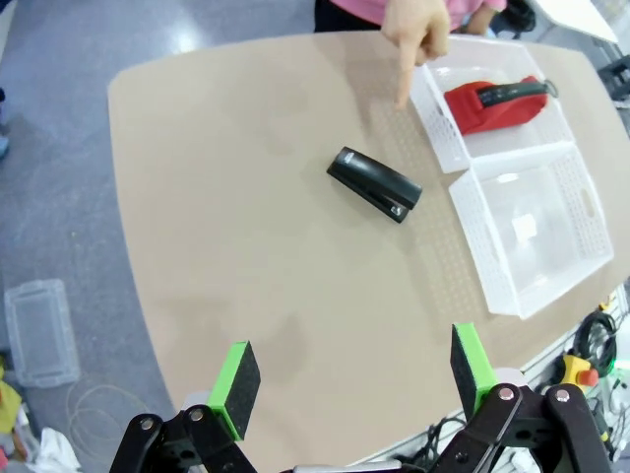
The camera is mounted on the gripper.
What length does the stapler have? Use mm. Lengthwise, the stapler comes in at around 111 mm.
